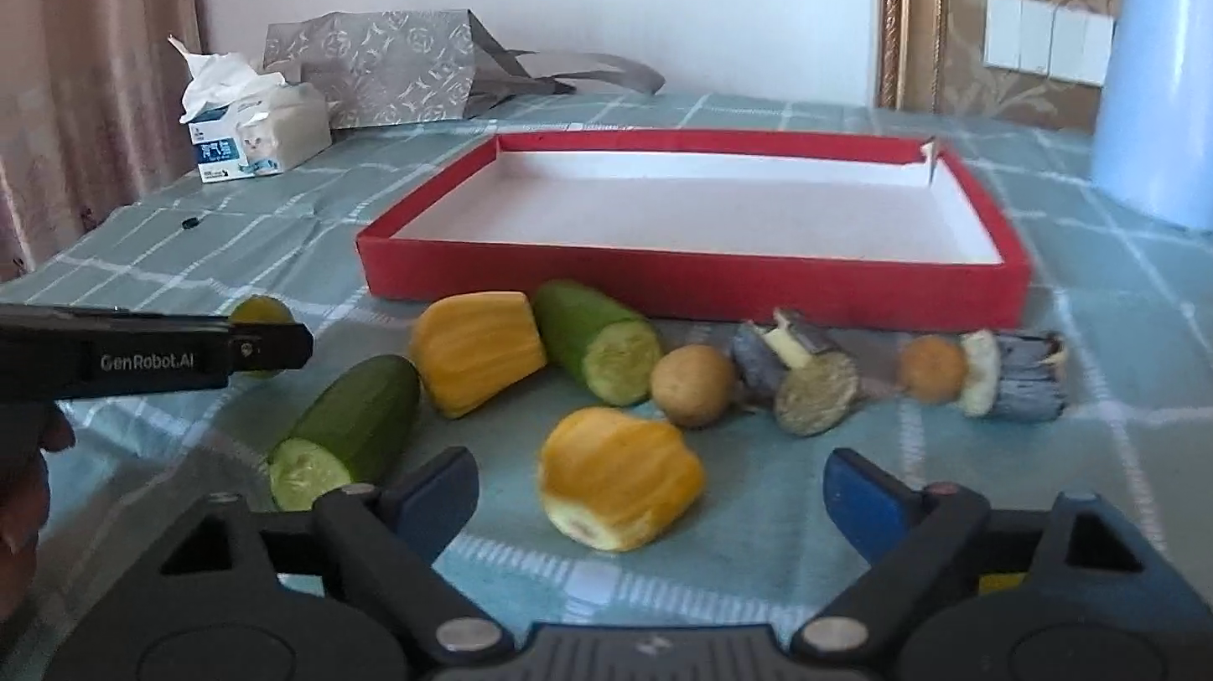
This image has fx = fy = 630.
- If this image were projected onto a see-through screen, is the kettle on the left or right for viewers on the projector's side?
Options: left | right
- right
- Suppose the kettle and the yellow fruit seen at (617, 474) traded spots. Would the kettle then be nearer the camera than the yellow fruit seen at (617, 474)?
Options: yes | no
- yes
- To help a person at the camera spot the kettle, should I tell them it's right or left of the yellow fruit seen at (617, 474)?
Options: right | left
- right
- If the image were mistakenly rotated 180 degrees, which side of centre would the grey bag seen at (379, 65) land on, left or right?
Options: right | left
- right
